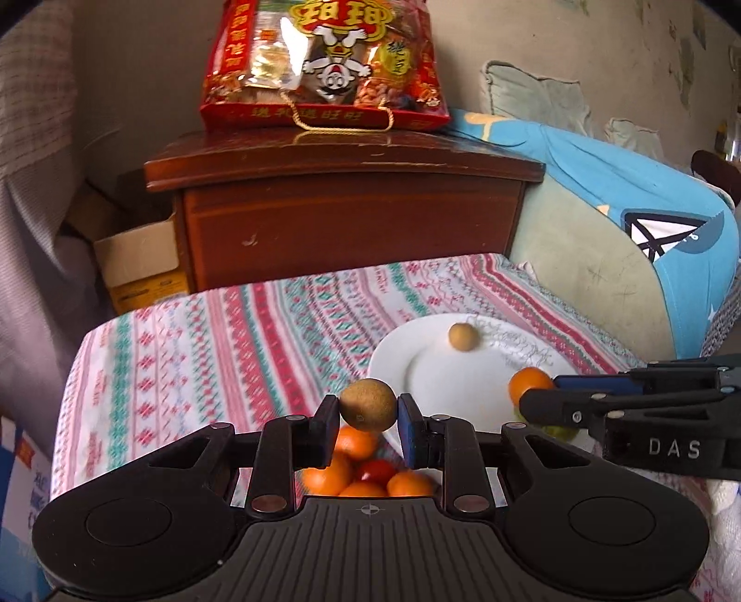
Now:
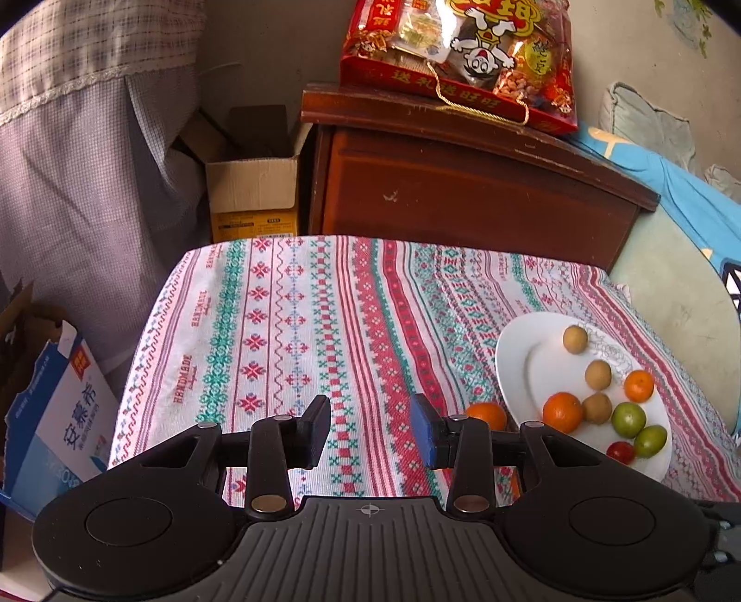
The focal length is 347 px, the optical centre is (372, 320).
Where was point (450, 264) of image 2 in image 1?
[324, 291]
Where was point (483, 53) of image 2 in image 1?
[336, 69]
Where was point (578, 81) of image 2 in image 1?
[451, 70]
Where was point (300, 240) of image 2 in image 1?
[176, 302]
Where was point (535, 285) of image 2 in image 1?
[420, 289]
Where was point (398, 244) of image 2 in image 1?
[267, 285]
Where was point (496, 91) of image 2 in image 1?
[357, 103]
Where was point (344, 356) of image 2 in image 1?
[222, 408]
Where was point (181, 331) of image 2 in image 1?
[86, 412]
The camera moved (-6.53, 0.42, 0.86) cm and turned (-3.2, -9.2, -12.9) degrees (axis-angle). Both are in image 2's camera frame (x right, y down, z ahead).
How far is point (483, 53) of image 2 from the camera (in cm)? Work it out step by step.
Same point in image 1: (336, 69)
Lens distortion: too large to triangulate
Estimated depth ~ 37.6 cm
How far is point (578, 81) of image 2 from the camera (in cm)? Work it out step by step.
Same point in image 1: (451, 70)
Lens distortion: too large to triangulate
Estimated depth ~ 55.4 cm
